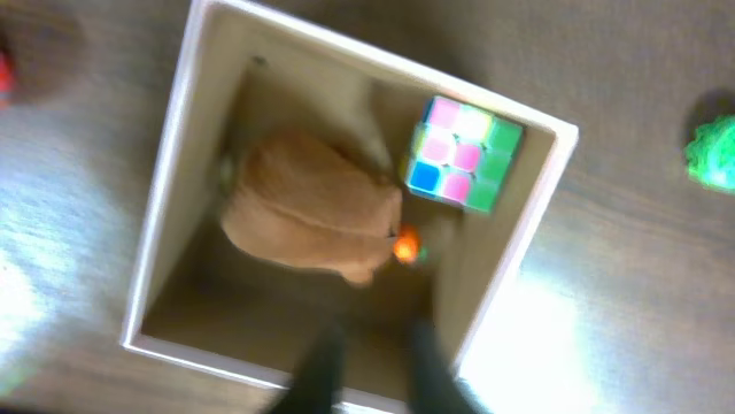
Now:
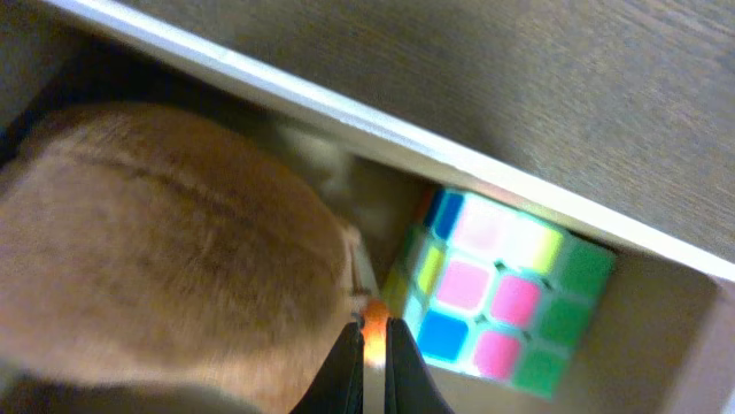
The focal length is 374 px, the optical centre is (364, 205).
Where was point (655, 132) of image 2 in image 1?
[576, 22]
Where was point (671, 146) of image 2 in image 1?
[588, 31]
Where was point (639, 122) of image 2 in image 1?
[563, 16]
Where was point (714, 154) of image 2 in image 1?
[622, 34]
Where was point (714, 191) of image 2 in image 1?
[623, 62]
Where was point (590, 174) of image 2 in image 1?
[529, 57]
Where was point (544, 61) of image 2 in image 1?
out of view
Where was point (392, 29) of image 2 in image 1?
out of view
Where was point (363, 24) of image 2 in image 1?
out of view
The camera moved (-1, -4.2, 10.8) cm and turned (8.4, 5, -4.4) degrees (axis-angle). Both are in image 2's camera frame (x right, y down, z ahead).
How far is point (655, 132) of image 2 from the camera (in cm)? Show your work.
Same point in image 1: (576, 22)
Lens distortion: small
Without the rotation = (576, 22) rotated by (-8.4, -5, 4.4) degrees = (535, 106)
Disparity in x = 535 - 655 = -120 px
Pixels from centre = 535 - 364 = 171 px
Depth = (focal length * move right - pixels from centre * move ahead) / disparity = (374 * (-1) - 171 * 10.8) / (-120) = (-374 - 1846.8) / (-120) = -2220.8 / (-120) = 18.5 cm
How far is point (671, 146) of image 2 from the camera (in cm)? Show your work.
Same point in image 1: (588, 31)
Lens distortion: small
Without the rotation = (588, 31) rotated by (-8.4, -5, 4.4) degrees = (545, 115)
Disparity in x = 545 - 671 = -126 px
Pixels from centre = 545 - 364 = 181 px
Depth = (focal length * move right - pixels from centre * move ahead) / disparity = (374 * (-1) - 181 * 10.8) / (-126) = (-374 - 1954.8) / (-126) = -2328.8 / (-126) = 18.5 cm
